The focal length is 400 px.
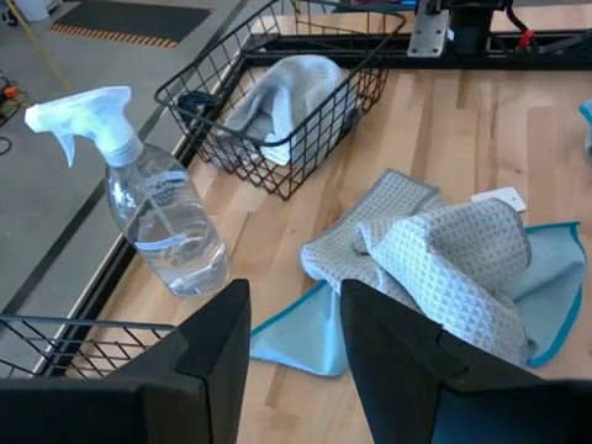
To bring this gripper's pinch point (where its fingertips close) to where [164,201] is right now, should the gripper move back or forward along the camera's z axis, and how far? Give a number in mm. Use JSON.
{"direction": "forward", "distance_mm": 249}

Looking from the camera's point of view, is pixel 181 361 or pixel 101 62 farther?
pixel 101 62

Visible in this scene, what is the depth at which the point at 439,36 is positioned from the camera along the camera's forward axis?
65.9cm

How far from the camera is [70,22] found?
305.1 cm

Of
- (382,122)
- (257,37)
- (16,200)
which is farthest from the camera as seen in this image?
(16,200)

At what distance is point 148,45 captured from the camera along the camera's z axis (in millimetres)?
2618

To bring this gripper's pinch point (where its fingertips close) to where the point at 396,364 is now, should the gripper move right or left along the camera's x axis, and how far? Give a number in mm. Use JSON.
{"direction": "right", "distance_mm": 18}

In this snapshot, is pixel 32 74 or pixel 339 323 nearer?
pixel 339 323

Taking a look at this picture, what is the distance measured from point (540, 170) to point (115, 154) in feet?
1.554

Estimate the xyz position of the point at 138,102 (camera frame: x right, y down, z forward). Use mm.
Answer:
(-912, -689, 2240)

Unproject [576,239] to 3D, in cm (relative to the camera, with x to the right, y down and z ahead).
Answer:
(28.0, 1.8, 42.5)

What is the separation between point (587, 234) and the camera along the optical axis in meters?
0.440

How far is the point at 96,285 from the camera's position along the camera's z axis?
1.554ft

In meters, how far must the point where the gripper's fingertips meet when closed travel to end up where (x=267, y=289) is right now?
0.349

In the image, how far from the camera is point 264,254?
18.94 inches

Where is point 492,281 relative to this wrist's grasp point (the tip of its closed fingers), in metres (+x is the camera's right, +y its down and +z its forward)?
(0.160, 0.029, 0.232)

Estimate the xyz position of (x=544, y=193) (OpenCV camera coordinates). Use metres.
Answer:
(0.282, -0.033, 0.479)

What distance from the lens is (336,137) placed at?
55.7cm

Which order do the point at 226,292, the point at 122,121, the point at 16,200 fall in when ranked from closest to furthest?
the point at 226,292
the point at 122,121
the point at 16,200

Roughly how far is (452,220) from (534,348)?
0.144m

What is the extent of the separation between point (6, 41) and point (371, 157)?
3.744 m

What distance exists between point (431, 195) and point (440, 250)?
185mm

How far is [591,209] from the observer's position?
0.457 metres

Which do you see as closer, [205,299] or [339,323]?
[339,323]

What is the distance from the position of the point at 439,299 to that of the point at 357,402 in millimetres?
130

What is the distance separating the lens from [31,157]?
6.845 feet
